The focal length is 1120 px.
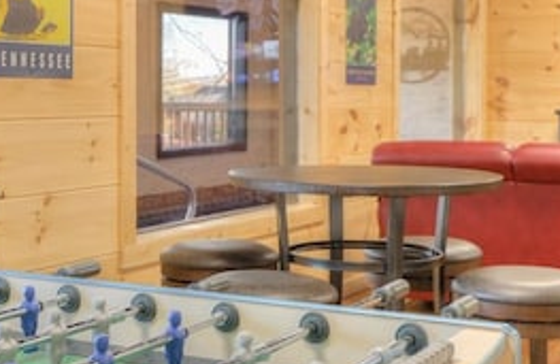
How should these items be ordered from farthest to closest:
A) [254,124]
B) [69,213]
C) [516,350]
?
[254,124], [69,213], [516,350]

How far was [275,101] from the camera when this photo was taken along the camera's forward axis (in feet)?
20.4

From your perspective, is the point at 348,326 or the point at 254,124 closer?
the point at 348,326

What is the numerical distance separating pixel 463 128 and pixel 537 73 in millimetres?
710

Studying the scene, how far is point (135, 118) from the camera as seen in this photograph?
4.51 m

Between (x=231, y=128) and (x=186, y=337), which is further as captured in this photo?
(x=231, y=128)

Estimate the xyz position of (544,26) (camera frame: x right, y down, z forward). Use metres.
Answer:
(1.99, -1.18, 8.71)

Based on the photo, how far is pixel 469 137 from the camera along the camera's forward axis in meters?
8.66

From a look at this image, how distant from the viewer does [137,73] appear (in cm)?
492

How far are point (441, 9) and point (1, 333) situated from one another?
23.5 ft

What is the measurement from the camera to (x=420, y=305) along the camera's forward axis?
18.5 ft

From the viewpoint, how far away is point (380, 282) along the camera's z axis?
4.87 meters

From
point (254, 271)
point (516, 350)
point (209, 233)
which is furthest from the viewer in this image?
point (209, 233)

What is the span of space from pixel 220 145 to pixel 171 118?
0.42 meters

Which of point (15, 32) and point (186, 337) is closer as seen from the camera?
point (186, 337)

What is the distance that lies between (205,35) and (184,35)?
21 cm

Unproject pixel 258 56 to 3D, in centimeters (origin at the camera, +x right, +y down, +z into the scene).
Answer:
(-12, -69, 619)

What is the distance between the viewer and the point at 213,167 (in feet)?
18.9

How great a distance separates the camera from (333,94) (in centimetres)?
630

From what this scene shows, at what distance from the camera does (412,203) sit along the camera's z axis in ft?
19.2

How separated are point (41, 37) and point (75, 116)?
0.36 m

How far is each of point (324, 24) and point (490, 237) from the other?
4.79 ft

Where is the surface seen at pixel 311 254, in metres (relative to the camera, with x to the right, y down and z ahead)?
(0.16, 0.37, 5.84)
